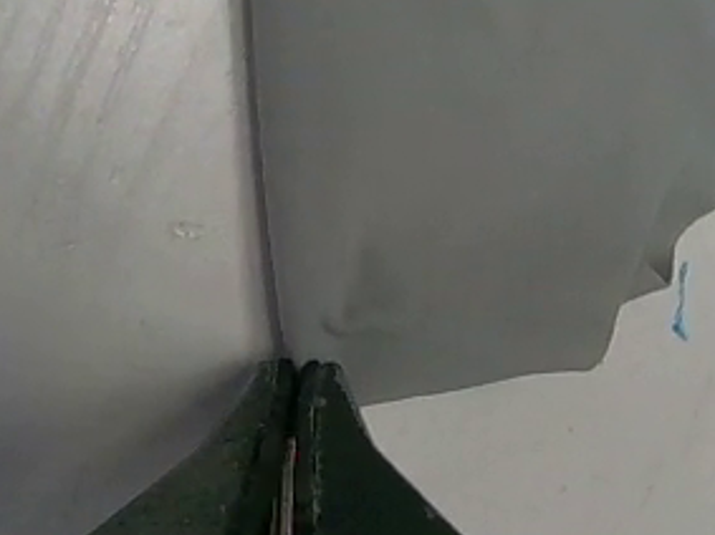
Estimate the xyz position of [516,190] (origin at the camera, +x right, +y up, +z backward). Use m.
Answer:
(0.027, 0.013, -0.166)

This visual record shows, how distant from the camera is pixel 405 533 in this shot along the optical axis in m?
0.085

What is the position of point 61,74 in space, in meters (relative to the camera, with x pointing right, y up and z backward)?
(-0.038, 0.025, -0.125)

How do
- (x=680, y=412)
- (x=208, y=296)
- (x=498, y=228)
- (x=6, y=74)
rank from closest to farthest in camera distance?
(x=6, y=74) < (x=208, y=296) < (x=498, y=228) < (x=680, y=412)

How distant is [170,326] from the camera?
0.467 feet

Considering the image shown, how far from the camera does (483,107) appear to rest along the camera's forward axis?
0.522ft

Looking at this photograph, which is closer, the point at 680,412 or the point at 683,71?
the point at 683,71

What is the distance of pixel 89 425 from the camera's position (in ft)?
0.459

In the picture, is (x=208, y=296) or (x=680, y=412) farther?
(x=680, y=412)

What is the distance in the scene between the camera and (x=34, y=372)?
13.4 cm

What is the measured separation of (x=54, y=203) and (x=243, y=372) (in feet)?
0.128

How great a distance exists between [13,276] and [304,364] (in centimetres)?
4.4

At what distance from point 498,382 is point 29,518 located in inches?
3.21

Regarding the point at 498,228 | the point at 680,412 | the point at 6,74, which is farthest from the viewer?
the point at 680,412

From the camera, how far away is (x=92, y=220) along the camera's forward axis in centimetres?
13.2

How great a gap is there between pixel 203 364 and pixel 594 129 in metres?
0.079

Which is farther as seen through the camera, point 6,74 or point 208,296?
point 208,296

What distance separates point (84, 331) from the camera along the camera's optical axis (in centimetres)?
13.6

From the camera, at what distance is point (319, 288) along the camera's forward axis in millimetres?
152

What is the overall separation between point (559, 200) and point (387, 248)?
35mm

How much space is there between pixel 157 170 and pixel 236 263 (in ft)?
0.061

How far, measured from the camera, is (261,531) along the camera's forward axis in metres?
0.088

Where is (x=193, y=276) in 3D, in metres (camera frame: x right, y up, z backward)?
(-0.024, -0.001, -0.142)
